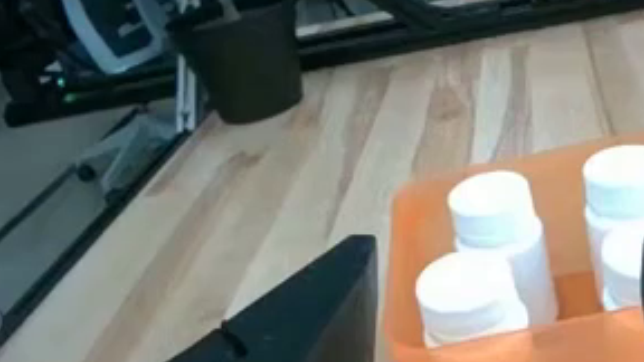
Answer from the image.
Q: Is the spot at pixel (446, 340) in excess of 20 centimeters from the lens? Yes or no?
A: yes
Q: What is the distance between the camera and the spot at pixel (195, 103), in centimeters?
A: 73.8 centimeters
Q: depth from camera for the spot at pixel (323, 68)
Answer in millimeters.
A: 784 millimeters
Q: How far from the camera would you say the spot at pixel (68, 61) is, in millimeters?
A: 900 millimeters
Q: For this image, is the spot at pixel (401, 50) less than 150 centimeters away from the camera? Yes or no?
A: yes
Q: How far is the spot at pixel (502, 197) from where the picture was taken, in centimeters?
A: 26.1 centimeters
